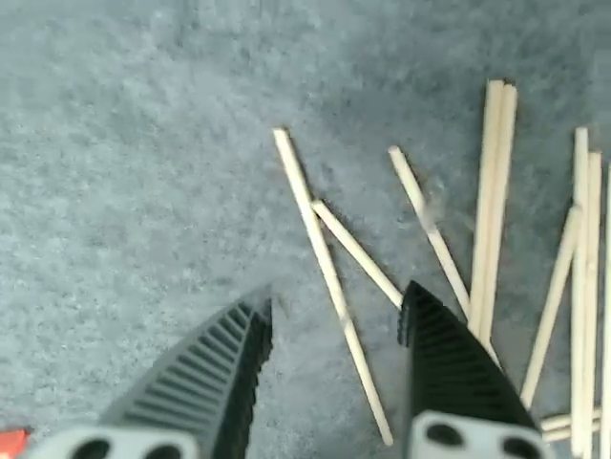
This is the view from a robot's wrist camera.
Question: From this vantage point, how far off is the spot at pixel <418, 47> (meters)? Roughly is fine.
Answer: about 0.17 meters

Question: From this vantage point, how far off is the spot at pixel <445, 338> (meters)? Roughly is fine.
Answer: about 0.09 meters

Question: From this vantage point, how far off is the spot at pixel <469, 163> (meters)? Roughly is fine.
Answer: about 0.19 meters

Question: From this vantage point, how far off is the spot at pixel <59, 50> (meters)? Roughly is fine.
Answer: about 0.17 meters

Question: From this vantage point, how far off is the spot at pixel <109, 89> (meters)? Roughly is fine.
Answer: about 0.18 meters

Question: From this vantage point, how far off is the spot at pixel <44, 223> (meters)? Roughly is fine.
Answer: about 0.20 meters

